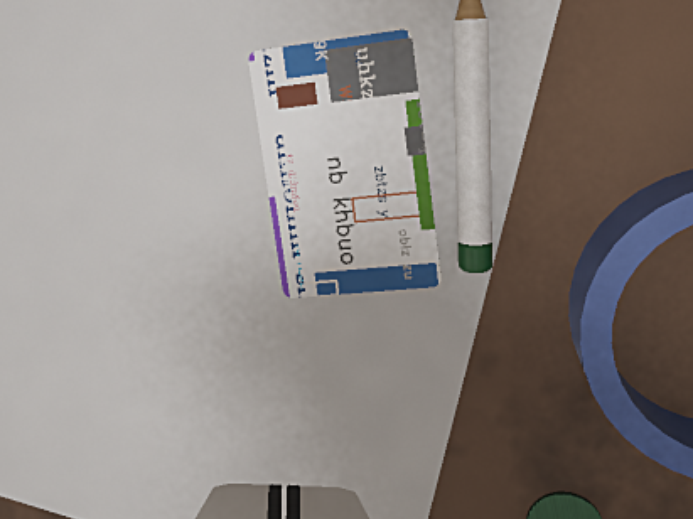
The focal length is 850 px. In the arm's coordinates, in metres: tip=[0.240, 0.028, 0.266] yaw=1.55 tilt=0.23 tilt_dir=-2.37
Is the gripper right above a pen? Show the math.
Pen: pixel (472, 130)
Spot straight below the gripper: (375, 203)
Gap right in the picture ≈ 0.028 m
Gap up in the picture ≈ 0.028 m
Picture right, in the arm's axes = (cos(yaw), sin(yaw)) = (cos(1.55), sin(1.55)) = (0.021, 1.000)
Picture up, in the arm's axes = (-sin(yaw), cos(yaw)) = (-1.000, 0.021)
Move = gap right · picture right + gap up · picture up = 0.028 · (0.021, 1.000) + 0.028 · (-1.000, 0.021) = (-0.027, 0.029) m
Target = tip + move = (0.240, 0.028) + (-0.027, 0.029) = (0.213, 0.057) m
Length of the move = √((-0.027)² + 0.029²) = 0.040 m
Lined up (within 0.02 m)? 0.040 ≥ 0.02, so no
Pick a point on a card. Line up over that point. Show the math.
Card: pixel (346, 165)
Spot straight below the gripper: (375, 203)
Gap right in the picture ≈ -0.010 m
Gap up in the picture ≈ 0.013 m
Picture right, in the arm's axes = (cos(yaw), sin(yaw)) = (cos(1.55), sin(1.55)) = (0.021, 1.000)
Picture up, in the arm's axes = (-sin(yaw), cos(yaw)) = (-1.000, 0.021)
Move = gap right · picture right + gap up · picture up = -0.010 · (0.021, 1.000) + 0.013 · (-1.000, 0.021) = (-0.013, -0.010) m
Target = tip + move = (0.240, 0.028) + (-0.013, -0.010) = (0.227, 0.018) m
Length of the move = √((-0.013)² + (-0.010)²) = 0.016 m
Lined up before the move (within 0.02 m)? 0.016 < 0.02, so yes
